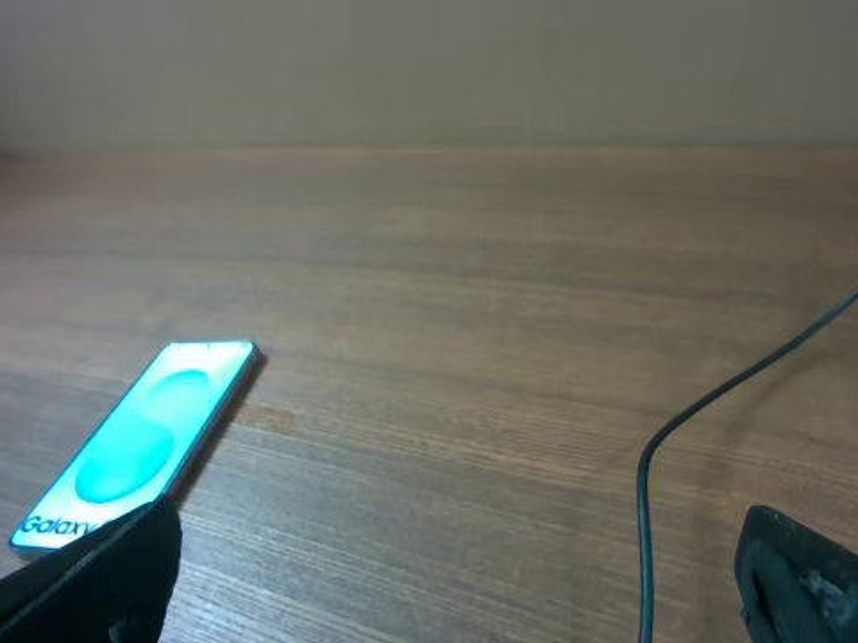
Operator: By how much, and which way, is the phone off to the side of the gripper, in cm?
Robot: 16.8 cm to the left
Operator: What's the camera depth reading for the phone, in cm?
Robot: 29.5 cm
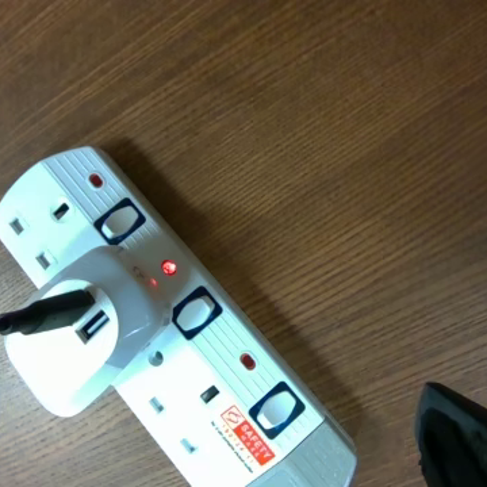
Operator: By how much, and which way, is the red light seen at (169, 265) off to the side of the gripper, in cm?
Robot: 1.7 cm to the left
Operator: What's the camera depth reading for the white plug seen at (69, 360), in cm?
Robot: 17.0 cm
